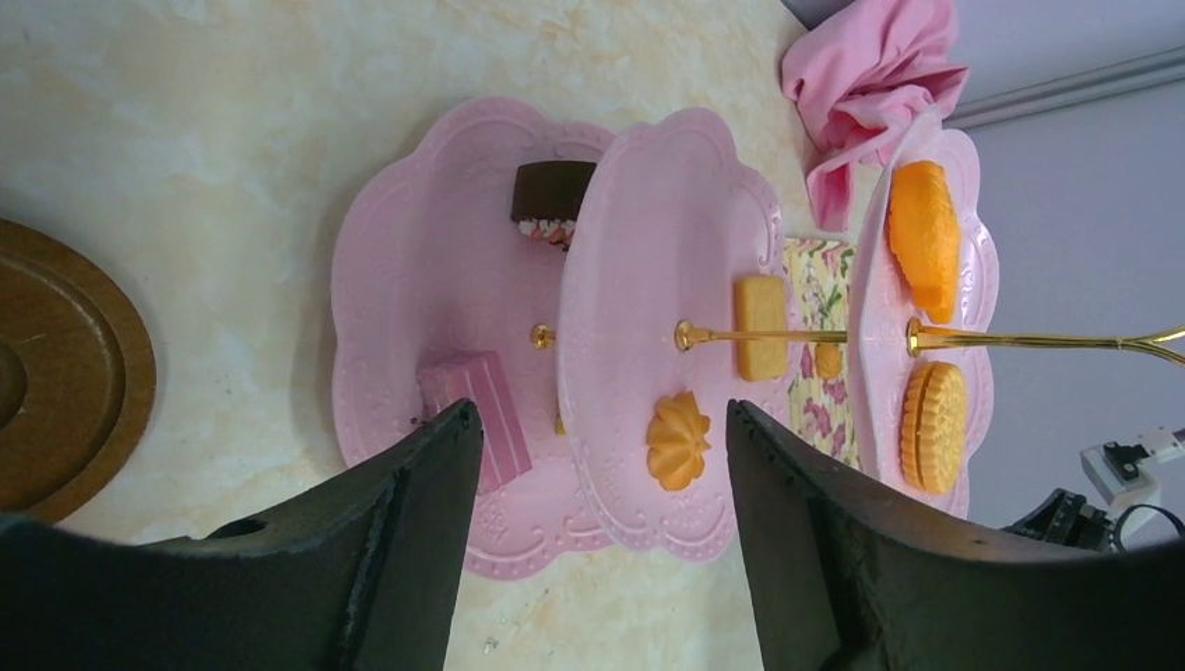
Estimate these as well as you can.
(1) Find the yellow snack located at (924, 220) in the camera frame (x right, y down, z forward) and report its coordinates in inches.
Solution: (4.0, -1.4, 7.4)
